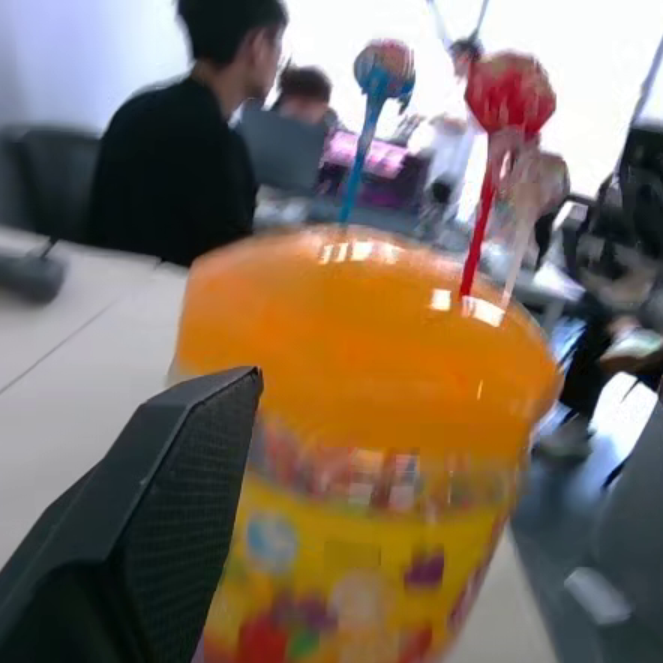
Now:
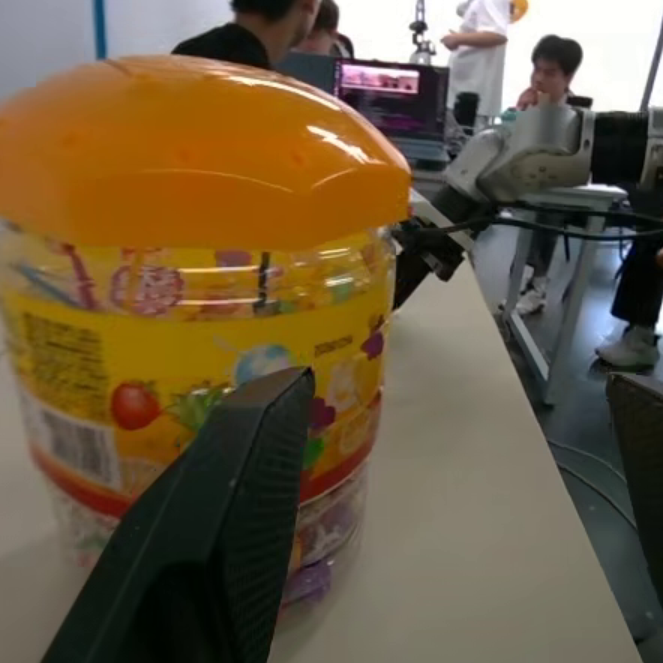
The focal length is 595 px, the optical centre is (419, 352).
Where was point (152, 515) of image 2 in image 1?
on the gripper
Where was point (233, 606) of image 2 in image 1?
on the gripper
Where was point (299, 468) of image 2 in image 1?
on the gripper
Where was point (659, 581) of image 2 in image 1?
on the gripper
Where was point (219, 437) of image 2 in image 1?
on the gripper
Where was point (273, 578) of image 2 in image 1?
on the gripper
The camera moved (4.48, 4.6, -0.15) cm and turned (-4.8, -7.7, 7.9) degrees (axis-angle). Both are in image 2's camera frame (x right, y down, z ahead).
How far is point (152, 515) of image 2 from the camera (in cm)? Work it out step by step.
In image 1: it moves with the camera, so can't triangulate
Estimated depth ≈ 6.3 cm
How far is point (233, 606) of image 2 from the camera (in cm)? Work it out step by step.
In image 1: it moves with the camera, so can't triangulate
Estimated depth ≈ 6.3 cm
